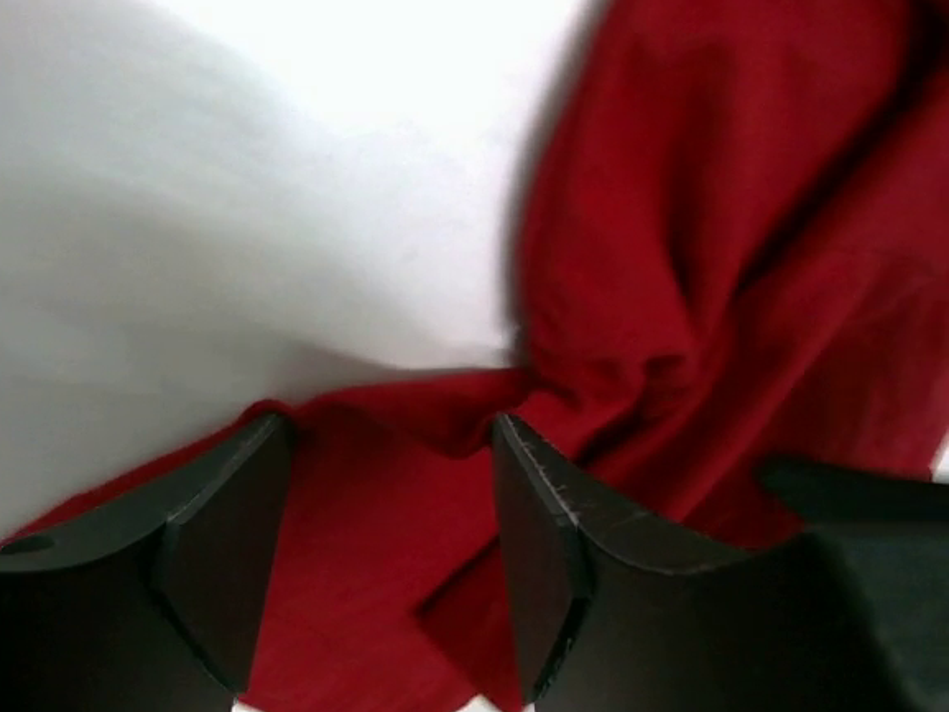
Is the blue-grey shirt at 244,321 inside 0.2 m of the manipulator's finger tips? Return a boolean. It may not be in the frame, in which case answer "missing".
missing
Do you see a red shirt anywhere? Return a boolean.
True
